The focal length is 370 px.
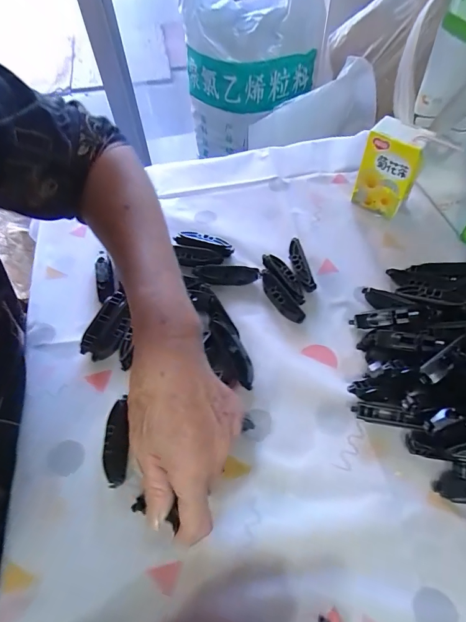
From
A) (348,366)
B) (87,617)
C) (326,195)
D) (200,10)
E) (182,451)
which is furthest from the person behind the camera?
(200,10)

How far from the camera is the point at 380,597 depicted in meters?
0.283

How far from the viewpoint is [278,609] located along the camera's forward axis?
0.920 ft

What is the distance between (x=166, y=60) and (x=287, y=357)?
217.3cm

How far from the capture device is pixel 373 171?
476 millimetres

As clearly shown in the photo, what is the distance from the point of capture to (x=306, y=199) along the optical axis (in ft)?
1.736

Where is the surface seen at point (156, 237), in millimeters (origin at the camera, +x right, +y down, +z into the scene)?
(-65, -62, 315)

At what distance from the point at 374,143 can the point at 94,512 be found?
490 millimetres

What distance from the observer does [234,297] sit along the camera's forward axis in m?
0.447

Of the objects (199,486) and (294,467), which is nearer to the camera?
(199,486)

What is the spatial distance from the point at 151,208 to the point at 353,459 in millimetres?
292

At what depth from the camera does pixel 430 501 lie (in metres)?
0.321

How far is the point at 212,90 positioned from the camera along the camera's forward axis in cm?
93.7

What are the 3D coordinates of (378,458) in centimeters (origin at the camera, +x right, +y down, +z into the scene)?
(13.4, 13.5, 34.2)

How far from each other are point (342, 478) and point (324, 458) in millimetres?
22

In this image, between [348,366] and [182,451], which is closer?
[182,451]

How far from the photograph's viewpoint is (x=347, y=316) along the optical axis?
0.423m

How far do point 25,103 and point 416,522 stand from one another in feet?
1.459

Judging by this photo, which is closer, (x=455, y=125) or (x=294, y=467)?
(x=294, y=467)

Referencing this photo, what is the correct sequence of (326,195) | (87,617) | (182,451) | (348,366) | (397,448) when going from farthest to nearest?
1. (326,195)
2. (348,366)
3. (397,448)
4. (87,617)
5. (182,451)

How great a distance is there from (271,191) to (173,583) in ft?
1.563

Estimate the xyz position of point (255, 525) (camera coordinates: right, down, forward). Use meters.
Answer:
(0.019, 0.179, 0.312)

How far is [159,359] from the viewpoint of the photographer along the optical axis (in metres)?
0.257
